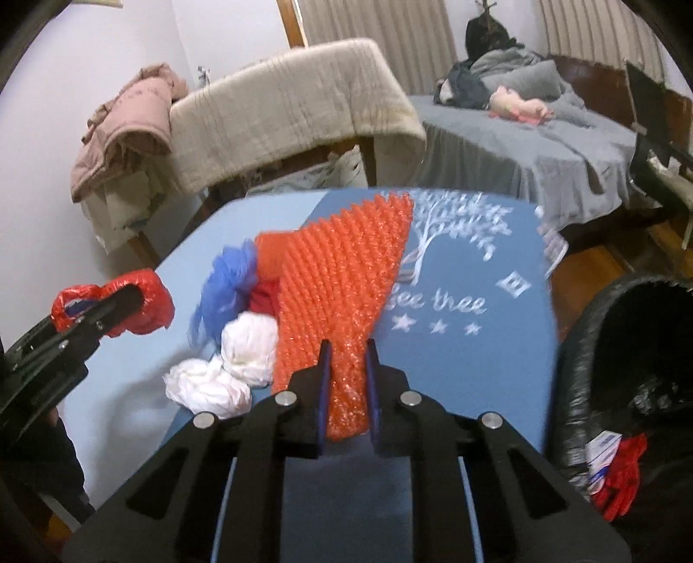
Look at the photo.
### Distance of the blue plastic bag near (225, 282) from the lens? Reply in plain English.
Relative to the camera, the blue plastic bag near (225, 282) sits at a depth of 209 millimeters.

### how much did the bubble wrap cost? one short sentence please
i can't tell its price from a photo.

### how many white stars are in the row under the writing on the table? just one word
three

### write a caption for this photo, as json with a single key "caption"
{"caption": "a gripper over a blue table with orange-red bubble wrap and crumpled plastic, with a bed in the background"}

